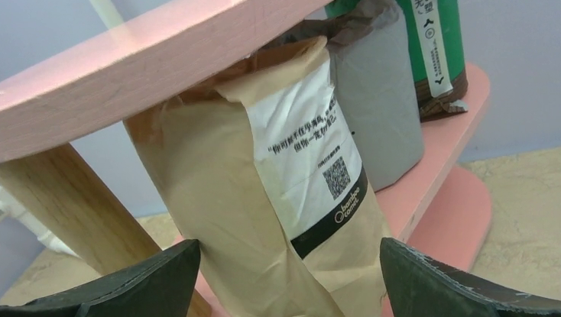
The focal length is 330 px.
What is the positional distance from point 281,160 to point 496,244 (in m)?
0.379

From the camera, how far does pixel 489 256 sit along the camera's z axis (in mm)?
375

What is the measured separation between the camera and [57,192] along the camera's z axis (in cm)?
14.1

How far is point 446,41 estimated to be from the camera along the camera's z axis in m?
0.265

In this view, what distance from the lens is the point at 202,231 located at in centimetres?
13.8

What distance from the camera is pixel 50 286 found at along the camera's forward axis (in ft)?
2.095

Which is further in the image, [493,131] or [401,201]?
[493,131]

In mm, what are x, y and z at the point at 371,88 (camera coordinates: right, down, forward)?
(52, -40, 189)

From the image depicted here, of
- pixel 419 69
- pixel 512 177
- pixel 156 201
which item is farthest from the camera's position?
pixel 156 201

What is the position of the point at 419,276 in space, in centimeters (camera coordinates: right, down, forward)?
(4.2, 3.6, 9.8)

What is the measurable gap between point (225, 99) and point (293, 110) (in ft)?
0.084

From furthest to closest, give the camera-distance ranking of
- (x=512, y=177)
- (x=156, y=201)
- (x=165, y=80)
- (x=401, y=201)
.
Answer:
(x=156, y=201) → (x=512, y=177) → (x=401, y=201) → (x=165, y=80)

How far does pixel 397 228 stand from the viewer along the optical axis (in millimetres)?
218

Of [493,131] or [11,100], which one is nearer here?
[11,100]

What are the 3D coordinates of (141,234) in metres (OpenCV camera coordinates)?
(-0.073, 0.040, 0.176)

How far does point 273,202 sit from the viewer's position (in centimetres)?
12.9

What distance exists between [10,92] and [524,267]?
45.6 cm

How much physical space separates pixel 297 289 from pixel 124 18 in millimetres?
475

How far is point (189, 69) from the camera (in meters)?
0.099

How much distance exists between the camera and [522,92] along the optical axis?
0.441 m

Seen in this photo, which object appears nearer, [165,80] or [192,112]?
[165,80]

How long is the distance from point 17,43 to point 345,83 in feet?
1.951

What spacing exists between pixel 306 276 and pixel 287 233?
23 millimetres
